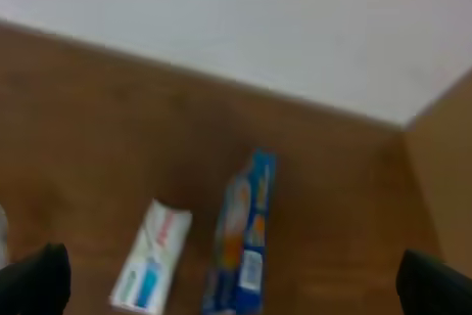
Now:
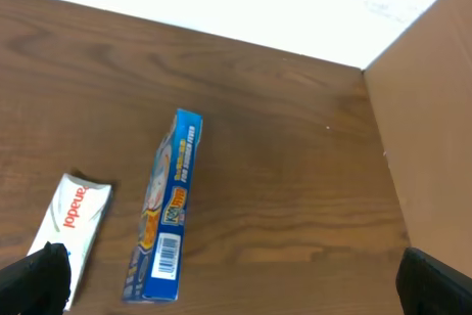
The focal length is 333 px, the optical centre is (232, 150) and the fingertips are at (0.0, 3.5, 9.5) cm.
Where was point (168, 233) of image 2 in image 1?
[253, 252]
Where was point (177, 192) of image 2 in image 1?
[258, 219]
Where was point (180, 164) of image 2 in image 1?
[260, 195]
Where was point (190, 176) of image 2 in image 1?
[268, 206]
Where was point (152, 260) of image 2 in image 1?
[239, 275]
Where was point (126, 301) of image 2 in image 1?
out of view
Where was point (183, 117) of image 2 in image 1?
[260, 157]
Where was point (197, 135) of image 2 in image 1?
[272, 172]
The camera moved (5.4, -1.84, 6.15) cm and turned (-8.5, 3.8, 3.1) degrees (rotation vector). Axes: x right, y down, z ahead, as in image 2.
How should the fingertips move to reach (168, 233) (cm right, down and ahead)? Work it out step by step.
Same point in image 1: (253, 252)
Lens distortion: small
With the camera's turn undone = (253, 252) rotated by (8.5, -3.8, -3.1) degrees = (235, 199)
Parallax in x = 235 - 168 = 67 px
Pixels from centre = 235 - 232 = 3 px
Depth = (focal length · move right - pixels from centre · move ahead) / parallax = (333 · 5.4 - 3 · 6.15) / 67 = (1798.2 - 18.45) / 67 = 1779.75 / 67 = 26.6 cm
Right of the camera = (x - centre x) · depth / focal length = (168 - 232) · 26.6 / 333 = -5.1 cm
Down from the camera = (y - centre y) · depth / focal length = (233 - 150) · 26.6 / 333 = 6.6 cm
From the fingertips = (right, down, depth) - fingertips = (-5.1, 6.6, 26.6) - (0.0, 3.5, 9.5) = (-5.1, 3.1, 17.1) cm
Between the fingers? no
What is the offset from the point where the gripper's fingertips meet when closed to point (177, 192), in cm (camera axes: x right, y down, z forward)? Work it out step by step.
Same point in image 1: (258, 219)
Lens distortion: small
With the camera's turn undone = (258, 219) rotated by (8.5, -3.8, -3.1) degrees = (238, 168)
Parallax in x = 238 - 177 = 61 px
Pixels from centre = 238 - 232 = 6 px
Depth = (focal length · move right - pixels from centre · move ahead) / parallax = (333 · 5.4 - 6 · 6.15) / 61 = (1798.2 - 36.9) / 61 = 1761.3 / 61 = 28.9 cm
Right of the camera = (x - centre x) · depth / focal length = (177 - 232) · 28.9 / 333 = -4.8 cm
Down from the camera = (y - centre y) · depth / focal length = (192 - 150) · 28.9 / 333 = 3.6 cm
From the fingertips = (right, down, depth) - fingertips = (-4.8, 3.6, 28.9) - (0.0, 3.5, 9.5) = (-4.8, 0.1, 19.4) cm
Between the fingers? no
